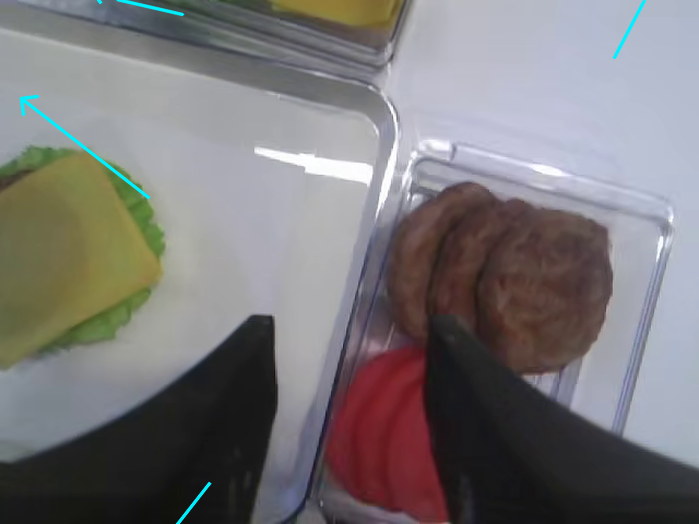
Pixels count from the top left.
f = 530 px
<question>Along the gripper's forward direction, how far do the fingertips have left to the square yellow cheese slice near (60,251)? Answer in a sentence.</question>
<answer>The approach depth from the fingertips to the square yellow cheese slice near (60,251) is about 0.148m.</answer>
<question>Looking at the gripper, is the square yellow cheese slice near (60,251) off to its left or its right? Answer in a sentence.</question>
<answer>To line up with the square yellow cheese slice near (60,251), the gripper must shift left.</answer>
